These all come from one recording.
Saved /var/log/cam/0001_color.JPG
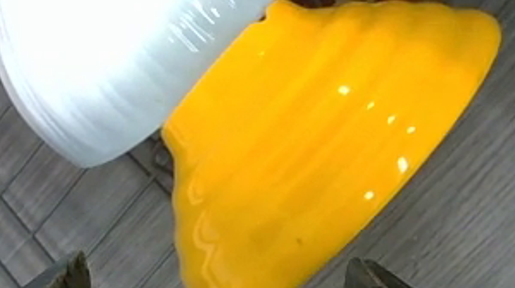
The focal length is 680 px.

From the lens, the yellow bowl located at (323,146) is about 167 mm away.
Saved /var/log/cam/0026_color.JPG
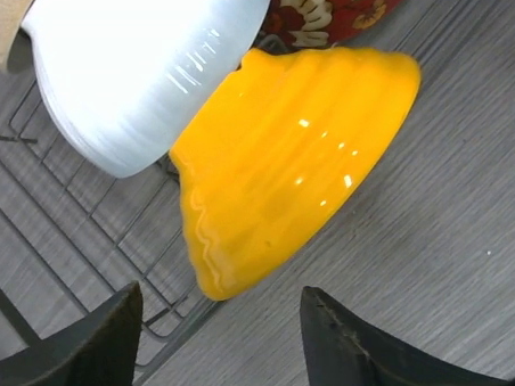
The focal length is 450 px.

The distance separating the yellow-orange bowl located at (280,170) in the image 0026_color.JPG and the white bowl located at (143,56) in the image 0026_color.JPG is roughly 64 mm.
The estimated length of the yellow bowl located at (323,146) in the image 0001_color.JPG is 98 mm.
